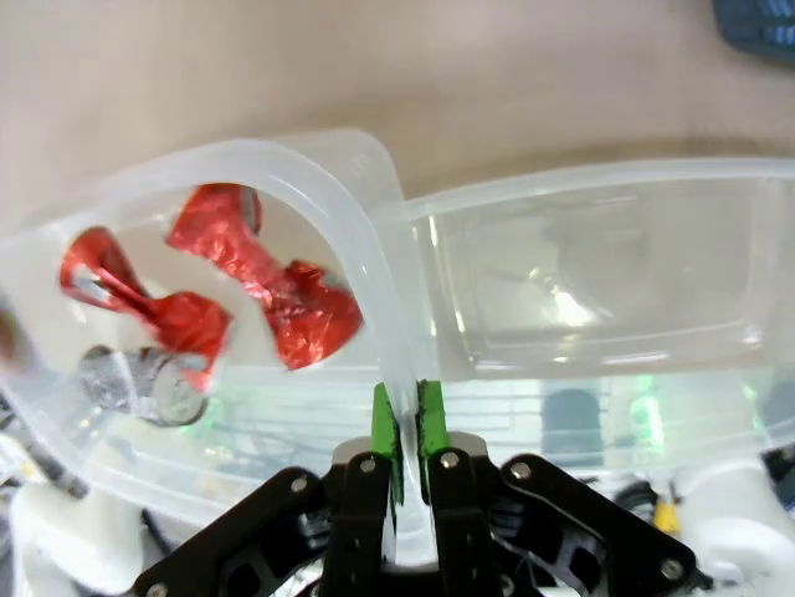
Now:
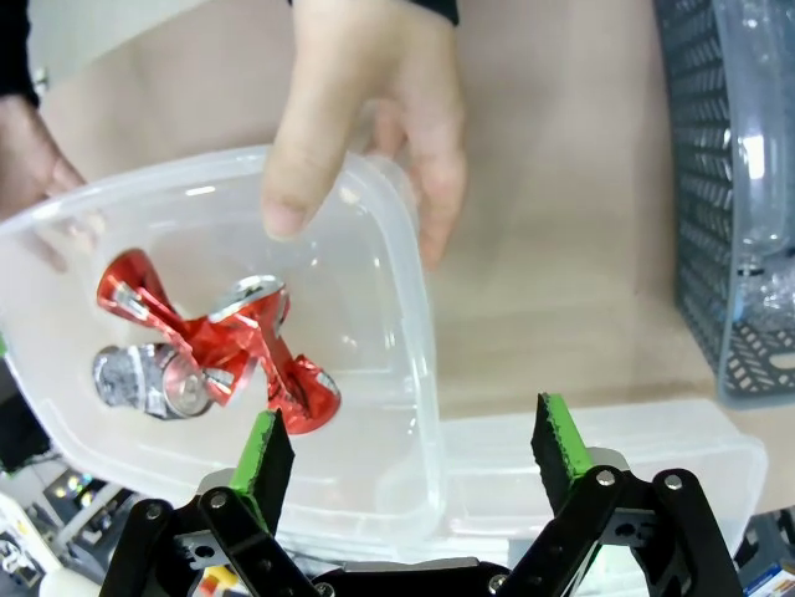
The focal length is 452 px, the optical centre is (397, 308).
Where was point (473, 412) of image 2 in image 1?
[490, 177]
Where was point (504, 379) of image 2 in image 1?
[526, 125]
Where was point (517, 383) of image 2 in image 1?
[543, 130]
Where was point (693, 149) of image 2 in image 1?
out of view
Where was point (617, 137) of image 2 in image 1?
out of view
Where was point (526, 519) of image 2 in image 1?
[568, 346]
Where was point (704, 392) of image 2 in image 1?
[774, 157]
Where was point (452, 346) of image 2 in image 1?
[454, 83]
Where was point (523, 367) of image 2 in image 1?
[548, 106]
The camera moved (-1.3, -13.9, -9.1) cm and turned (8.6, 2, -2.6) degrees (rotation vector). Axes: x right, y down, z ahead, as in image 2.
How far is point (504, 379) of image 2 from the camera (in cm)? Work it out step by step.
Match in image 1: (526, 125)
Lens distortion: too large to triangulate
Estimated depth ≈ 38.8 cm
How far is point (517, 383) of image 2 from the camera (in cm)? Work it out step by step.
Match in image 1: (543, 130)
Lens distortion: too large to triangulate
Estimated depth ≈ 38.6 cm
